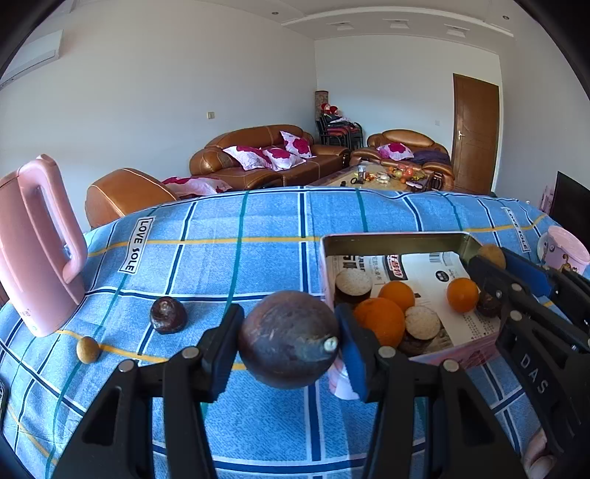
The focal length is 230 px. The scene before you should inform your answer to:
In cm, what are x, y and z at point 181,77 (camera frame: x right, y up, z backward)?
(-115.6, 189.4, -167.9)

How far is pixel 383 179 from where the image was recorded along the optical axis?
63.85 inches

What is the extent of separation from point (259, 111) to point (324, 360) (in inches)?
131.94

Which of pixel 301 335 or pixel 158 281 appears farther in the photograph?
pixel 158 281

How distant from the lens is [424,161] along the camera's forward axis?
102.48 inches

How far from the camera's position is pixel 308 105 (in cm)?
351.8

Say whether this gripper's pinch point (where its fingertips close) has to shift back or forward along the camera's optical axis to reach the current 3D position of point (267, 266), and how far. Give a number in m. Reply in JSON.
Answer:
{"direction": "forward", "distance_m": 0.124}

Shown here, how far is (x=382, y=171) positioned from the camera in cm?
186.3

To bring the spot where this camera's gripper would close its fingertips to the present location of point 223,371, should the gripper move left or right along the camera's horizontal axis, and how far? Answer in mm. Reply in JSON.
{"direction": "left", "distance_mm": 24}

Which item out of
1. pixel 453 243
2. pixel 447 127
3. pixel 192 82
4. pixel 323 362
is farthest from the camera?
pixel 447 127

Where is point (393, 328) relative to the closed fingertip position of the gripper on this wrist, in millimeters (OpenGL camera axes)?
(71, -17, -4)

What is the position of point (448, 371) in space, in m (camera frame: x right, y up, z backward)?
(0.056, -0.042, -0.056)

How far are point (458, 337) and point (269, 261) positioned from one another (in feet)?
0.71

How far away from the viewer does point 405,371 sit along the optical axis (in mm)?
62

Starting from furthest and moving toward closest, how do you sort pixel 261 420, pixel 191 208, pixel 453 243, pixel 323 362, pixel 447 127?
pixel 447 127
pixel 191 208
pixel 453 243
pixel 261 420
pixel 323 362

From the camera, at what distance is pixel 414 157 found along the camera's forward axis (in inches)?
106.04

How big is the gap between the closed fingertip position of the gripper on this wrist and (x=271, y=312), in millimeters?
41

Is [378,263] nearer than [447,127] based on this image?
Yes

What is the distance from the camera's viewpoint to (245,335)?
90 mm

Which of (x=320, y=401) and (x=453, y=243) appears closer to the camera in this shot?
(x=320, y=401)

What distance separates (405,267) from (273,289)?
15.5 centimetres

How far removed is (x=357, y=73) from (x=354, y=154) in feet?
6.08

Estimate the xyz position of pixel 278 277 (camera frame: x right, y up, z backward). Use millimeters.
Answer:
(-10, -27, -243)

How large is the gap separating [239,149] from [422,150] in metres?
2.63

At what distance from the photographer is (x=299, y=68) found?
3.01m

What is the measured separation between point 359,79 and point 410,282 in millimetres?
4461

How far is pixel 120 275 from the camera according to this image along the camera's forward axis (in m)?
0.24
